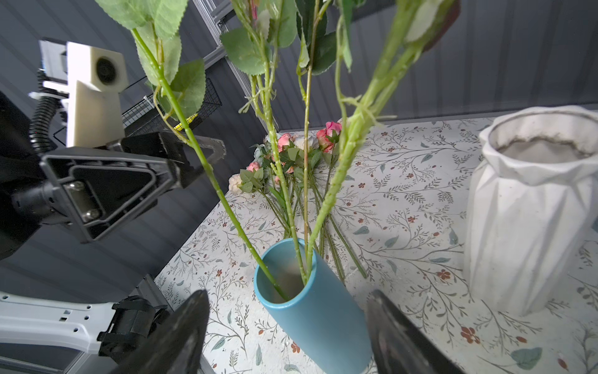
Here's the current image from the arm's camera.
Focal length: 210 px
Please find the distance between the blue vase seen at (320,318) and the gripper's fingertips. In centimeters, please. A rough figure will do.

The gap is 14 cm.

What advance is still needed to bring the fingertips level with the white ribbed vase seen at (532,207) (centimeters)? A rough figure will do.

7 cm along the approach axis.

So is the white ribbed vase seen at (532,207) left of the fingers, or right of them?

That's right.

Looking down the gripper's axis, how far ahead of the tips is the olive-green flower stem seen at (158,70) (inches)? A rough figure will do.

5 in ahead.

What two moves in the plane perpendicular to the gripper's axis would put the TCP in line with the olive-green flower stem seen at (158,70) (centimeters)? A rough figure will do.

It's 9 cm left and 9 cm up in the gripper's frame.

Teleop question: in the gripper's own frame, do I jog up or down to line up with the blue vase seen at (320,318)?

In the tool frame, pointing straight at the blue vase seen at (320,318) requires the gripper to move down.

